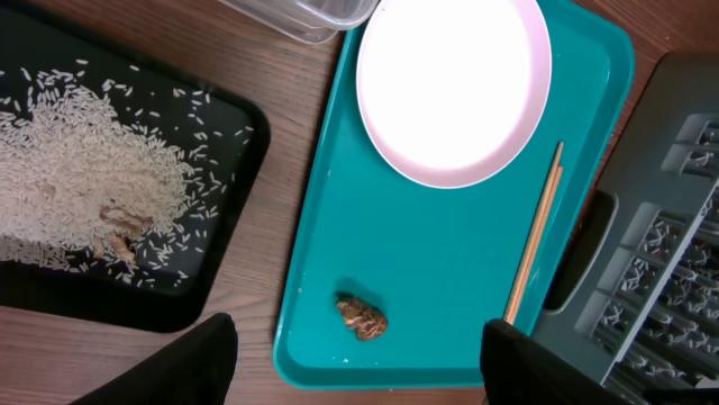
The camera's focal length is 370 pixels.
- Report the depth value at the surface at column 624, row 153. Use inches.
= 15.6
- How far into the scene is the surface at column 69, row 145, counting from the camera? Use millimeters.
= 248
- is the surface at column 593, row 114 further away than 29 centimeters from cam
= Yep
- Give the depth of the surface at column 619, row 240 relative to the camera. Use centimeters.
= 39.0
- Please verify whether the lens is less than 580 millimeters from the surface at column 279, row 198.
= Yep
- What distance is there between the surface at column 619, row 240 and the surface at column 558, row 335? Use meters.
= 0.130
